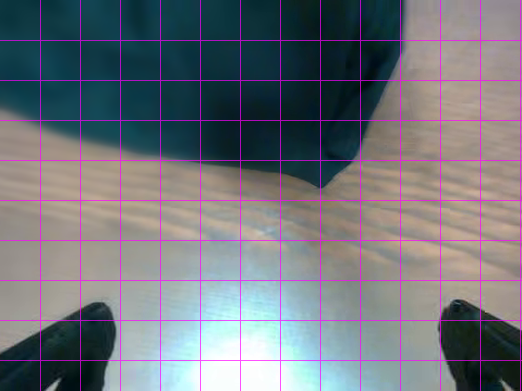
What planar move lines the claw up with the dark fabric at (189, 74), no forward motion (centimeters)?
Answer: 6.3 cm left, 3.9 cm up
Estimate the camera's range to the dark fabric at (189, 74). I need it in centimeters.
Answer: Approx. 24.8 cm
